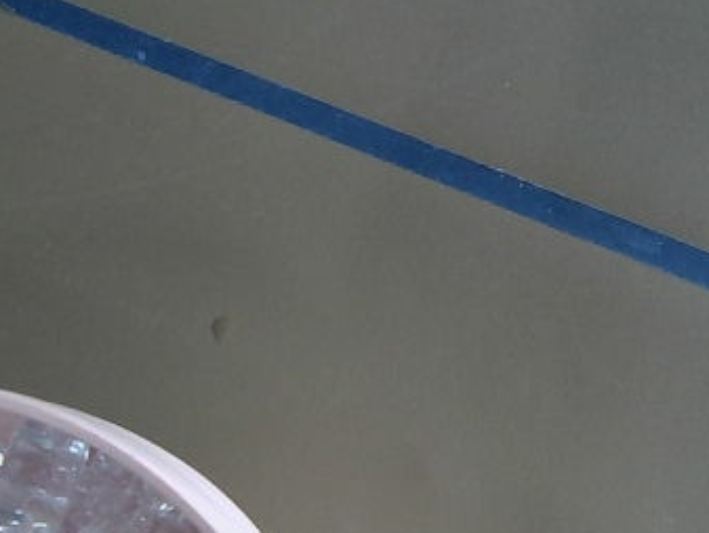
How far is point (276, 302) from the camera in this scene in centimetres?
30.6

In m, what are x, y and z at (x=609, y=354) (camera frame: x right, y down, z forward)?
(0.076, 0.026, 0.286)

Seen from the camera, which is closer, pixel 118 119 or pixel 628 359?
pixel 628 359

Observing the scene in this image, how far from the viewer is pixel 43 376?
0.319m

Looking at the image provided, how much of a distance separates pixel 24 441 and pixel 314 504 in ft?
0.286

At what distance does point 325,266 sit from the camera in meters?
0.304

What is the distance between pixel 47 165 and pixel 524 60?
6.14 inches

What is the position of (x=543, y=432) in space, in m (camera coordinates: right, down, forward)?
(0.057, 0.050, 0.288)

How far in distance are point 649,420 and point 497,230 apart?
7.3 centimetres

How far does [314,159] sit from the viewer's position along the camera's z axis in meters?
0.306

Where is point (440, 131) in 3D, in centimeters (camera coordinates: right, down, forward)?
(2.7, -4.1, 29.9)

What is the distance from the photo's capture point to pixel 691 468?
0.917 feet

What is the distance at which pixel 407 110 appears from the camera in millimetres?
302

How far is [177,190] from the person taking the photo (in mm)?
314

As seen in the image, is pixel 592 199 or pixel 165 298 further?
pixel 165 298

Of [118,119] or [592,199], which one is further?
[118,119]

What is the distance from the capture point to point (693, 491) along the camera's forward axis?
279mm

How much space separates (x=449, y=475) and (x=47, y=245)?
0.148 m

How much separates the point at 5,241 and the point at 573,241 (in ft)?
0.597

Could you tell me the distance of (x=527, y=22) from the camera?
29.6 centimetres

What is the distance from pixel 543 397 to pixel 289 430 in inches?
3.13
